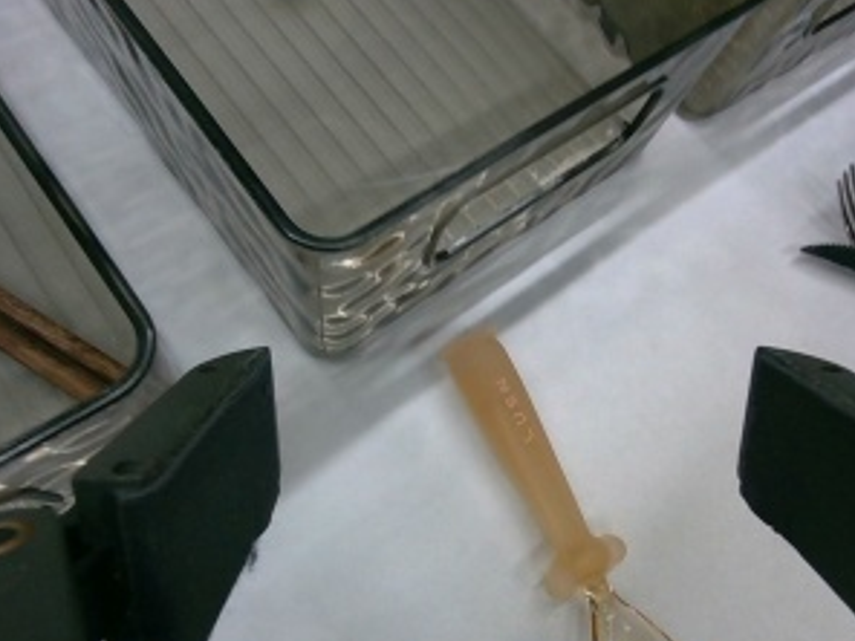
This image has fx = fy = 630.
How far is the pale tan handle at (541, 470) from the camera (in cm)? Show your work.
True span ≈ 7.9 cm
Edge pixels: (480, 333), (593, 585)
Span in pixels = sqrt((593 - 480)^2 + (585 - 333)^2) = 276 px
Distance from the camera = focal length * true span / span in pixels = 630 * 7.9 / 276 = 18.0 cm
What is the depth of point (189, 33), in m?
0.220
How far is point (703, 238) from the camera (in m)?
0.232
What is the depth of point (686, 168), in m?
0.241
